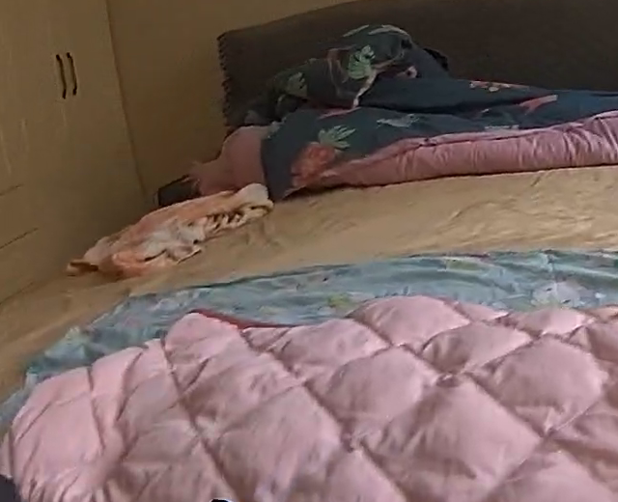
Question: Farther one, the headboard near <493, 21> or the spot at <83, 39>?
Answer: For the headboard near <493, 21> versus the spot at <83, 39>, the deeper object is the spot at <83, 39>.

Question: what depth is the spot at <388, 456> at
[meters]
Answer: The spot at <388, 456> has a depth from the camera of 0.277 m.

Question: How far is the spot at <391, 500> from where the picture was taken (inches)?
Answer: The z-distance from the camera to the spot at <391, 500> is 10.0 in.

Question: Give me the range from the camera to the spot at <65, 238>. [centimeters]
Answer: Looking through the camera, the spot at <65, 238> is about 265.3 cm away.

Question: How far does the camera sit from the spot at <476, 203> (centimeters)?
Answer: In this image, the depth of the spot at <476, 203> is roughly 114.8 cm.

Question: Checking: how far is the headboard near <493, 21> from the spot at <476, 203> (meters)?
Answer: distance from the headboard near <493, 21> to the spot at <476, 203> is roughly 1.223 m

